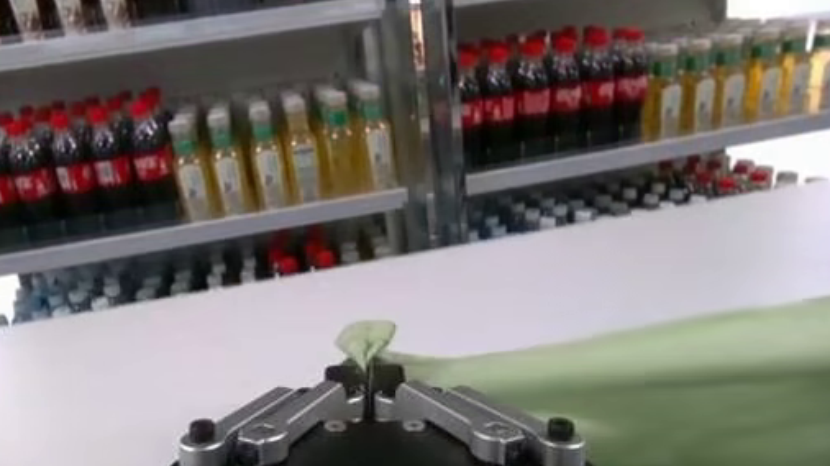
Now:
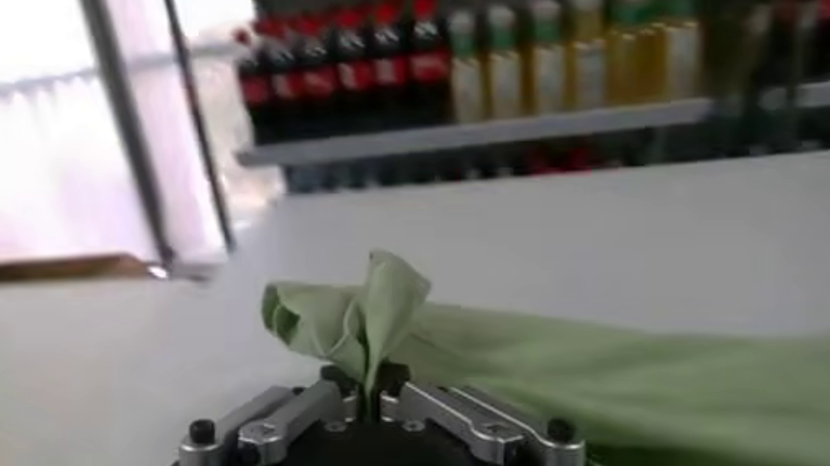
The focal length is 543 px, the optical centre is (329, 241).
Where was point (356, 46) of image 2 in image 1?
[71, 148]
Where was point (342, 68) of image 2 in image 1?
[58, 170]
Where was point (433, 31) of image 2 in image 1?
[151, 133]
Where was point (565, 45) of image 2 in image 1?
[280, 144]
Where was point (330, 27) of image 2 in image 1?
[46, 127]
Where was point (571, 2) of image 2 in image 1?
[282, 105]
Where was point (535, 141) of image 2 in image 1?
[275, 231]
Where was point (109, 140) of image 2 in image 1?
out of view
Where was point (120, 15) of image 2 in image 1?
out of view
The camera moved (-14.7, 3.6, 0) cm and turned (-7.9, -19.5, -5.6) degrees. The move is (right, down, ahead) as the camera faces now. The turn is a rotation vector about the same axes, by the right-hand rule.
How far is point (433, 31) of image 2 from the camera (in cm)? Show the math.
Same point in image 1: (151, 133)
Lens distortion: small
Without the rotation = (151, 133) rotated by (7.9, 19.5, 5.6) degrees = (354, 51)
Shift in x = 354 - 433 = -79 px
Pixels from centre = 354 - 329 = 25 px
Depth = (focal length * move right - pixels from centre * move ahead) / shift = (543 * (-14.7) - 25 * 0) / (-79) = (-7982.1 - 0) / (-79) = -7982.1 / (-79) = 101.0 cm
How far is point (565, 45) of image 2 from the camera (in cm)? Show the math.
Same point in image 1: (280, 144)
Lens distortion: small
Without the rotation = (280, 144) rotated by (7.9, 19.5, 5.6) degrees = (484, 64)
Shift in x = 484 - 565 = -81 px
Pixels from centre = 484 - 329 = 155 px
Depth = (focal length * move right - pixels from centre * move ahead) / shift = (543 * (-14.7) - 155 * 0) / (-81) = (-7982.1 - 0) / (-81) = -7982.1 / (-81) = 98.5 cm
